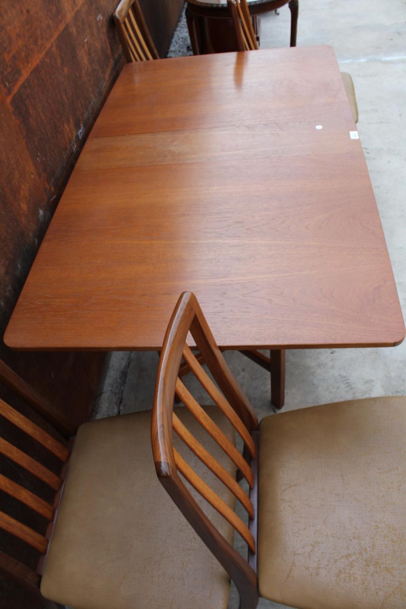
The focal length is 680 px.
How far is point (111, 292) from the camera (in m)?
1.92
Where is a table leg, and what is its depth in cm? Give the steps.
Location: (278, 377)
Edge pixels: (277, 349), (278, 409)
Size in pixels = √((278 − 277)² + (409 − 349)²) = 60 px
True size ≈ 20.4 cm
Distance from the camera = focal length × true size / size in pixels = 680 × 20.4 / 60 = 231.2 cm
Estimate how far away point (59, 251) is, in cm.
205.5
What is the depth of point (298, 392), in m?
2.50
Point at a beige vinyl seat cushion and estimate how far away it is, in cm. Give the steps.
Location: (350, 94)
Edge pixels: (345, 72), (357, 121)
Size in pixels = √((357 − 345)² + (121 − 72)²) = 50 px
True size ≈ 21.4 cm
Distance from the camera = focal length × true size / size in pixels = 680 × 21.4 / 50 = 291.0 cm
